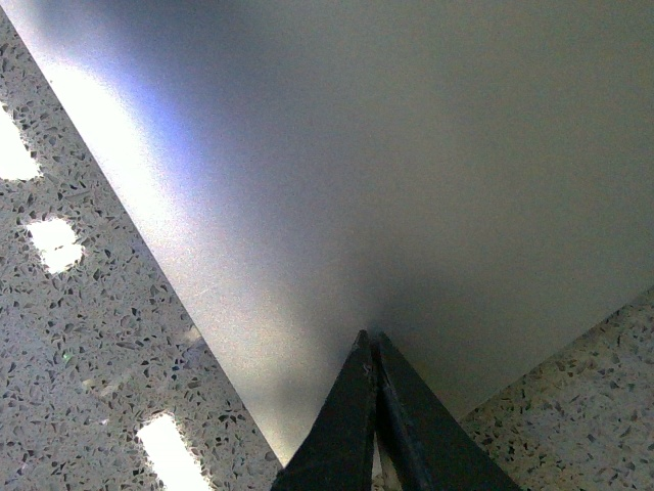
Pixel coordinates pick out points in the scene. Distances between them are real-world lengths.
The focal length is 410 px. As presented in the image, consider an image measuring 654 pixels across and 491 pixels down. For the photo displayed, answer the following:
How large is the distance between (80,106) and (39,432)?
0.101 meters

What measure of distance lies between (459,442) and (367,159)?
0.075 metres

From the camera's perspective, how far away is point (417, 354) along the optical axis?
4.40 inches

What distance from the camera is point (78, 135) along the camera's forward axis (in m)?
0.131

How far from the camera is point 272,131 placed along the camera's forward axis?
114 millimetres

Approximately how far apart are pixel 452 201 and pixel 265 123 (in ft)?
0.186

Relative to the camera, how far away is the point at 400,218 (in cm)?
11.2

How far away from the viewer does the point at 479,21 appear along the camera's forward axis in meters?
0.118

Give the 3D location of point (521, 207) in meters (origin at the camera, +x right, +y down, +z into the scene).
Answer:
(0.055, -0.012, 0.114)

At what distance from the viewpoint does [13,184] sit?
131 mm

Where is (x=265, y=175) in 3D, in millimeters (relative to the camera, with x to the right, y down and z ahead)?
(-17, -21, 114)

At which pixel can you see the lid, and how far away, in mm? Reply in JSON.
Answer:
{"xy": [409, 153], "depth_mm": 113}

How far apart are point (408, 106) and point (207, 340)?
0.088 metres

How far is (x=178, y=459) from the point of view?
12.0 centimetres

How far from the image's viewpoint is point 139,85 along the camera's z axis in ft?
0.400
